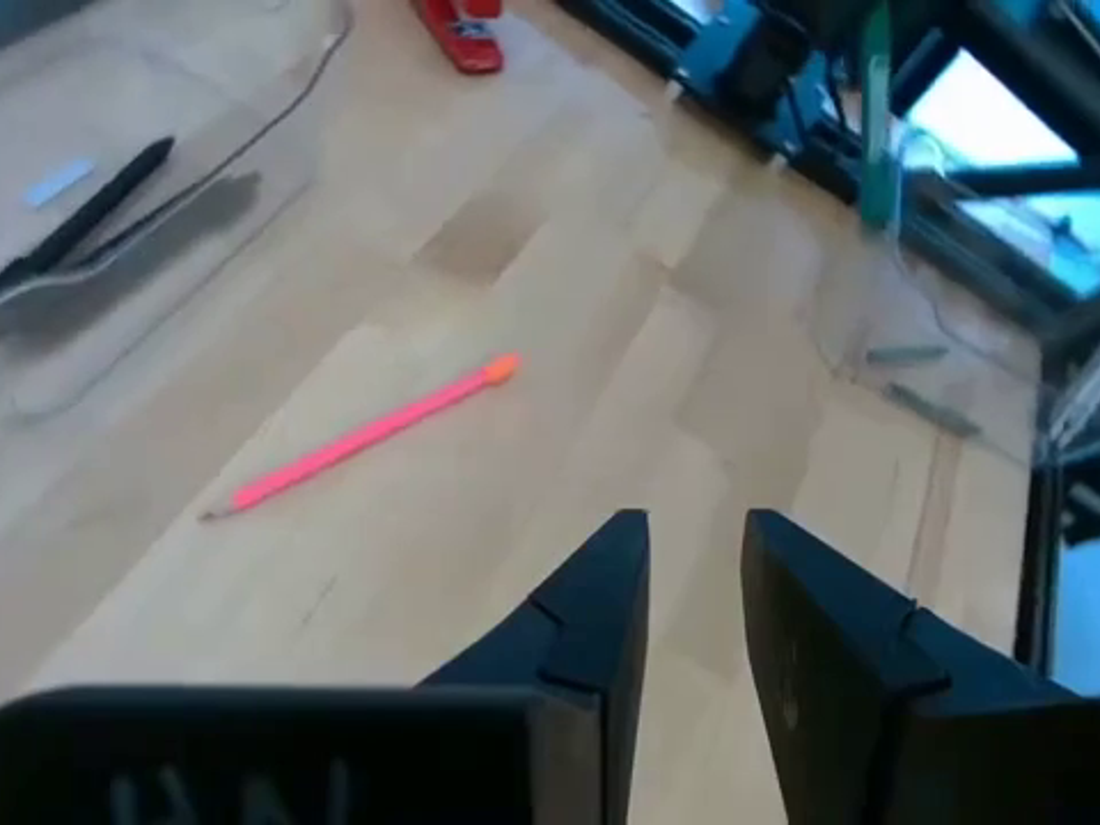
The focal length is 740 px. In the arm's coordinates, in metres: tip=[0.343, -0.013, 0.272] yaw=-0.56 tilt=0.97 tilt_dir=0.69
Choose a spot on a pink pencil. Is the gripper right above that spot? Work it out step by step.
Pink pencil: at (493, 374)
Going straight down, the gripper lands at: (387, 767)
Error right in the picture ≈ 0.025 m
Error up in the picture ≈ 0.210 m
Picture right, in the arm's axes = (cos(yaw), sin(yaw)) = (cos(-0.56), sin(-0.56)) = (0.847, -0.531)
Picture up, in the arm's axes = (-sin(yaw), cos(yaw)) = (0.531, 0.847)
Move = error right × picture right + error up × picture up = 0.025 × (0.847, -0.531) + 0.210 × (0.531, 0.847) = (0.133, 0.165) m
Goal = tip + move = (0.343, -0.013) + (0.133, 0.165) = (0.476, 0.152) m
Length of the move = √(0.133² + 0.165²) = 0.212 m
Lined up (within 0.02 m)? 0.212 ≥ 0.02, so no
